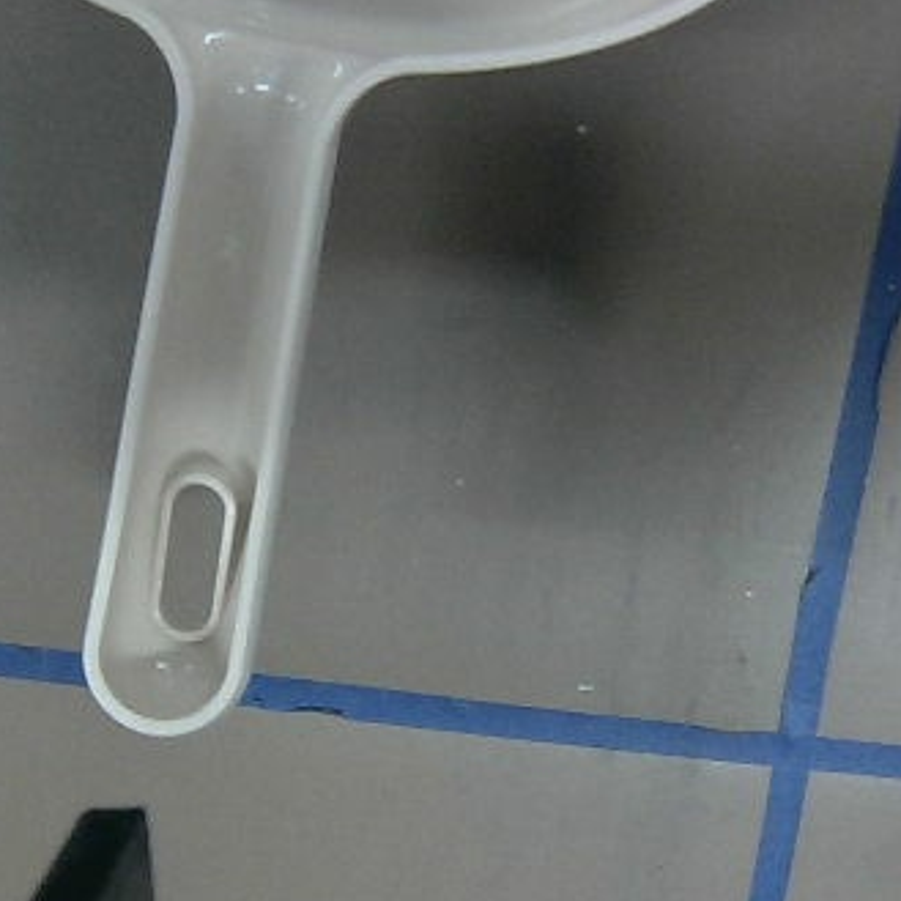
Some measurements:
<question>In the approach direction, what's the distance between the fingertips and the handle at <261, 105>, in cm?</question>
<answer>10.6</answer>
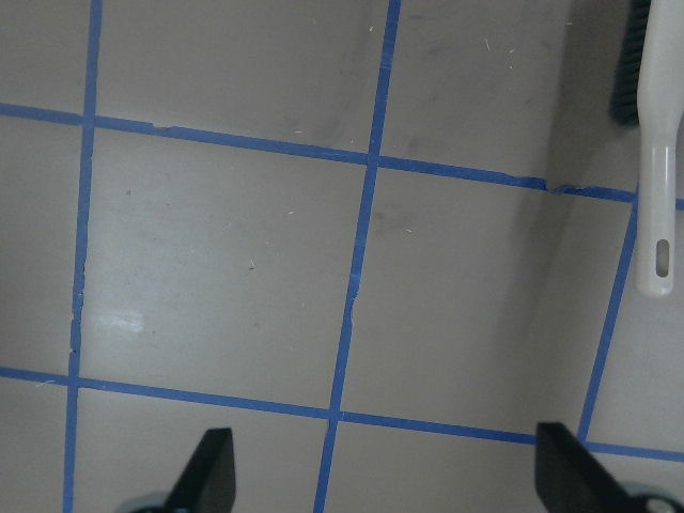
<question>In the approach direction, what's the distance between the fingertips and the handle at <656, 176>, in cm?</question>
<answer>21.6</answer>
